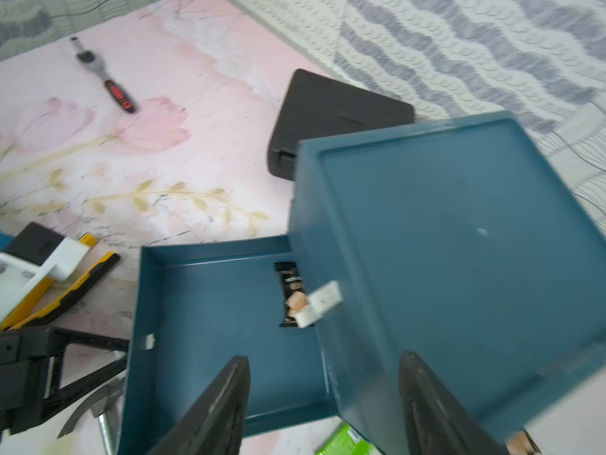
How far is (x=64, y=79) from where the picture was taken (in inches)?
17.45

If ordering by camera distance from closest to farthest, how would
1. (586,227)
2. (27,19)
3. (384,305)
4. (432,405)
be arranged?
(432,405), (384,305), (586,227), (27,19)

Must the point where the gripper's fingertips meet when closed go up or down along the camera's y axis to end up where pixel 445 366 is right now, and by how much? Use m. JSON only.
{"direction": "down", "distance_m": 0.018}

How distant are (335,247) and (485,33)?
42.9 centimetres

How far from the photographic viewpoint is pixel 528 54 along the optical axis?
0.339 metres

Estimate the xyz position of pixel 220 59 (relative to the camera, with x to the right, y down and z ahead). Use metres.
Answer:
(-0.161, -0.310, 0.513)

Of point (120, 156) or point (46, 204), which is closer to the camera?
point (46, 204)

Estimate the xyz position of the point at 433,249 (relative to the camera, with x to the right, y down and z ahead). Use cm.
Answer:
(8.2, 1.3, 15.4)

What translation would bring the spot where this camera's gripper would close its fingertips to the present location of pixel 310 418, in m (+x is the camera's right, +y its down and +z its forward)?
(0.001, 0.142, 0.182)

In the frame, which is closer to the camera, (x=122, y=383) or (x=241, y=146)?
(x=122, y=383)

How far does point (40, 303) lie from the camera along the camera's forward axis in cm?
31.2

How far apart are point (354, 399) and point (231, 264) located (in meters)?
0.227

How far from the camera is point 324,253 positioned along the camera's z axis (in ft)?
0.585

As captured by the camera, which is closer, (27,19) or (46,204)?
(46,204)

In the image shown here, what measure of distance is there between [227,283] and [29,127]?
0.365 meters

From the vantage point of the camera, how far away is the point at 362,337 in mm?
145

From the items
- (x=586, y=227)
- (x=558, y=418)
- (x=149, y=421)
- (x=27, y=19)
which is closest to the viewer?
(x=586, y=227)

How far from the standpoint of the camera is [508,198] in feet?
0.582

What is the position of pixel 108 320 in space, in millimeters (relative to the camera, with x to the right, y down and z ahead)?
(-225, 101, 317)

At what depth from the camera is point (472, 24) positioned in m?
0.360

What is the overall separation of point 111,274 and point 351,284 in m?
0.330

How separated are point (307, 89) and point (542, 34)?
33.4cm

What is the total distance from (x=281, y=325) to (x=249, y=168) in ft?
0.771

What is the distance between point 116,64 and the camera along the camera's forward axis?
47.2 cm

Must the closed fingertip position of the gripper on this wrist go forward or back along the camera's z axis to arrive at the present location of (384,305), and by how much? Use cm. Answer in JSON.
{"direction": "forward", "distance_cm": 4.2}

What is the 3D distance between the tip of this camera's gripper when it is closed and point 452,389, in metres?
0.079

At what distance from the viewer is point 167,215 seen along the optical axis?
0.376m
